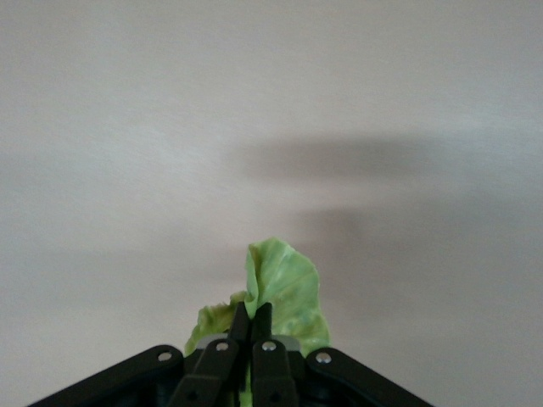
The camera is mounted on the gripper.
| the point at [309, 220] to the point at [6, 124] dist (mm) | 249 |
| the point at [248, 139] to the point at [477, 117] dist (mm) | 171 |
| the point at [115, 351] to the point at [63, 358] dist (mm) | 48 |
